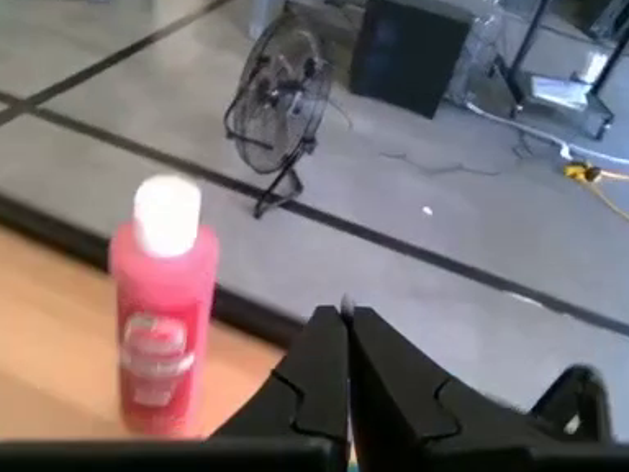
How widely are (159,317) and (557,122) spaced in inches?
125.57

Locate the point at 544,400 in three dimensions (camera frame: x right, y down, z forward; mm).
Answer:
(171, 123, 399)

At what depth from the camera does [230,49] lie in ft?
9.219

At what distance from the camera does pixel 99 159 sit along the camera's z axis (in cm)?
186.5

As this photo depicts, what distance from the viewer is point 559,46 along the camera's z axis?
3.620 m

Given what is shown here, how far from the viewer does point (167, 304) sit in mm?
240

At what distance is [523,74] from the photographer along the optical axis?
3061mm

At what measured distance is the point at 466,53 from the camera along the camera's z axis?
2614 mm

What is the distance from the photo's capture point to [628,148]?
297.4cm

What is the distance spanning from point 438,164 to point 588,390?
2086 mm

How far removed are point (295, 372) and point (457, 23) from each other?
263.8cm

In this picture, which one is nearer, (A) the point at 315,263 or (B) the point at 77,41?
(A) the point at 315,263

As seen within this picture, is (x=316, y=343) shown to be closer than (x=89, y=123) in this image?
Yes

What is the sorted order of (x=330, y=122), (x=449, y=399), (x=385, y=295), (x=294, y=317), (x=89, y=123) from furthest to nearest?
(x=330, y=122), (x=89, y=123), (x=385, y=295), (x=294, y=317), (x=449, y=399)

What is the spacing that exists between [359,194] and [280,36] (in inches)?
25.49

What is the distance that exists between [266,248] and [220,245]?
148mm

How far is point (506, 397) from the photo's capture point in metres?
1.491

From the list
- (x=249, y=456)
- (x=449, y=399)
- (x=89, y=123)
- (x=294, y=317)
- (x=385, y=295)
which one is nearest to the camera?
(x=249, y=456)

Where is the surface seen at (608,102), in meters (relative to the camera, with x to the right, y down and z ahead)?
(1.881, -0.855, 3.449)

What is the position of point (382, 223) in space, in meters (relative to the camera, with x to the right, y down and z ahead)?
(0.248, -0.045, 1.969)

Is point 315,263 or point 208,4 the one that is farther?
point 208,4

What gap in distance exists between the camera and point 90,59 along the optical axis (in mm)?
2401

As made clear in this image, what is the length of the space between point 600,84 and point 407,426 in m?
3.539
